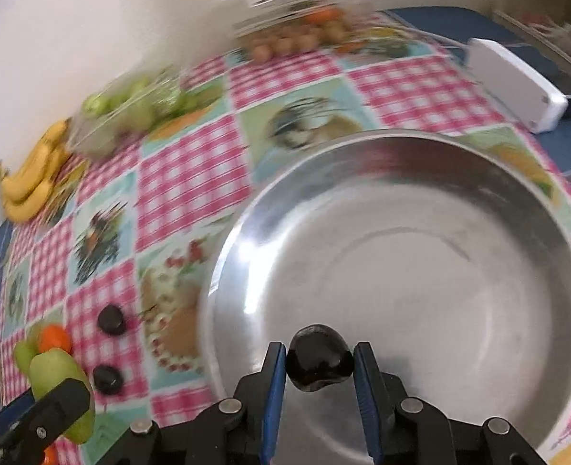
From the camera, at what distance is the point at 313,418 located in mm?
144

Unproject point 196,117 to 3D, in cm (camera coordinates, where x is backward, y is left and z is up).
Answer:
(-30.9, 10.4, 13.4)

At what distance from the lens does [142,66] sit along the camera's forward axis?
1.221 feet

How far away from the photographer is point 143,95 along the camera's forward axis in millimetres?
291

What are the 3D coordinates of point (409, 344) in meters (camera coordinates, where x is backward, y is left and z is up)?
(-0.147, -0.071, -0.063)

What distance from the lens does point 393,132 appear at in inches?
7.17

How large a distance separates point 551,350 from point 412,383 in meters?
0.093

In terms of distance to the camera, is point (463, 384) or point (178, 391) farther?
point (178, 391)

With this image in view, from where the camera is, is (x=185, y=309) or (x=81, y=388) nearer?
(x=81, y=388)

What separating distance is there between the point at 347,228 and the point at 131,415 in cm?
21.9

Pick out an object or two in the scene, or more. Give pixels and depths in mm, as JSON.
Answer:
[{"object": "steel bowl", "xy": [556, 244], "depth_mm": 121}, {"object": "dark fruit", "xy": [319, 363], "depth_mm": 104}]

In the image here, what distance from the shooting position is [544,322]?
121 millimetres

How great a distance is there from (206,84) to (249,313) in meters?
0.322

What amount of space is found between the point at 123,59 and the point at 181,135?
235mm

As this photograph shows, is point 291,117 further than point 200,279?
Yes

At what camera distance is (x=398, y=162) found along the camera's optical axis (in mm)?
187

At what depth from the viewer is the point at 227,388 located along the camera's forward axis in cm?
13.9

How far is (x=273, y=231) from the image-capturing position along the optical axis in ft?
0.636
